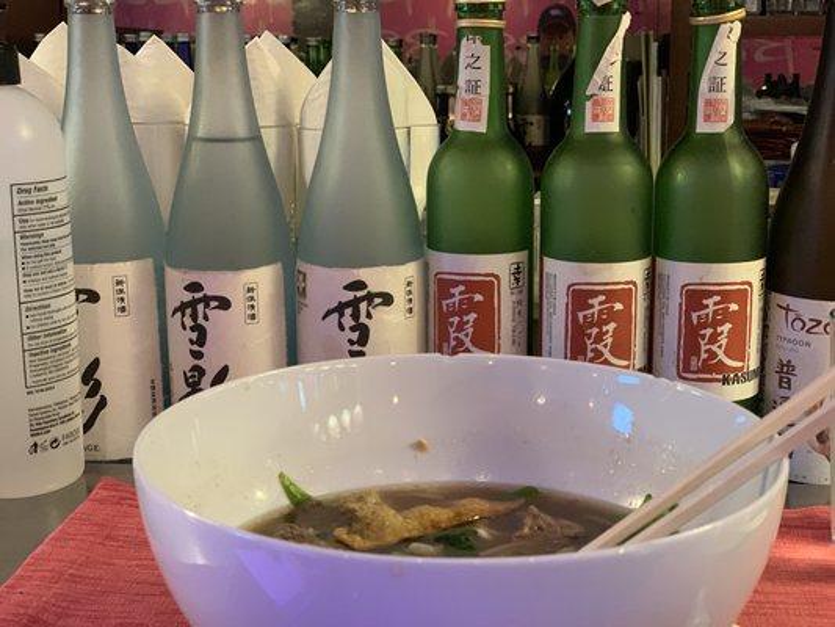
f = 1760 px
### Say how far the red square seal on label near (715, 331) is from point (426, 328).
approximately 17.8 cm

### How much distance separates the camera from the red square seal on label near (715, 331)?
approximately 105.0 cm

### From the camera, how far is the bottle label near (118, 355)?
approximately 109.3 cm

